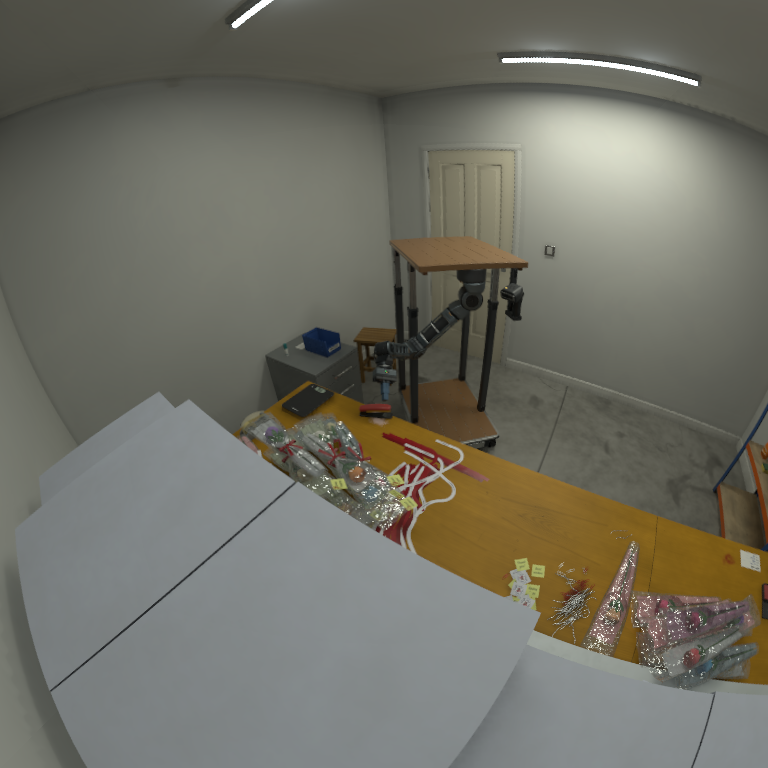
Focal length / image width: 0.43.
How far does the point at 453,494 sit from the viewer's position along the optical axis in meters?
1.075

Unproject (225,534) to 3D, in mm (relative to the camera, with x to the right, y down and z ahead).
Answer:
(-155, 147, 275)

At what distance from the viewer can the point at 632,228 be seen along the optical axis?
5.828 feet

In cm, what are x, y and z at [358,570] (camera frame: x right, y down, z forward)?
(-2.1, 15.6, 24.6)

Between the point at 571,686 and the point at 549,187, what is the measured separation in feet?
9.171

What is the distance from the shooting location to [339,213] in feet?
8.086

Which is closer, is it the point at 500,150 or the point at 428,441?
the point at 428,441

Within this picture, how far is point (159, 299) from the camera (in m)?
1.537

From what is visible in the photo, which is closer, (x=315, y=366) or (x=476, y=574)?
(x=476, y=574)

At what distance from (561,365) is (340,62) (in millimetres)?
2985

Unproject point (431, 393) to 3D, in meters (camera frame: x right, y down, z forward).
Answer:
(0.373, 0.075, 2.580)

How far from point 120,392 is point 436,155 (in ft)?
9.775

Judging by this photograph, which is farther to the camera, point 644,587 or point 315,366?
point 315,366

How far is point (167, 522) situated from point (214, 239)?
1.927 m

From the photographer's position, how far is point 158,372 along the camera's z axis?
1.658 m

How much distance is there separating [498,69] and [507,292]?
1733mm

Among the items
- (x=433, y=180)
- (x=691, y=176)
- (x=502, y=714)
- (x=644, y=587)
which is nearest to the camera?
(x=502, y=714)

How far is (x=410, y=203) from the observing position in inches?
109.92

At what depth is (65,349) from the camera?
3.711 ft

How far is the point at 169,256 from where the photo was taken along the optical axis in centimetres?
150.1

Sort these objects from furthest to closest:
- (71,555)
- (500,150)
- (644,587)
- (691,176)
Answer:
1. (500,150)
2. (691,176)
3. (644,587)
4. (71,555)

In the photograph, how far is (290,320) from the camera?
243.1cm

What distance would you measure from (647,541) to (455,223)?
273.2 cm
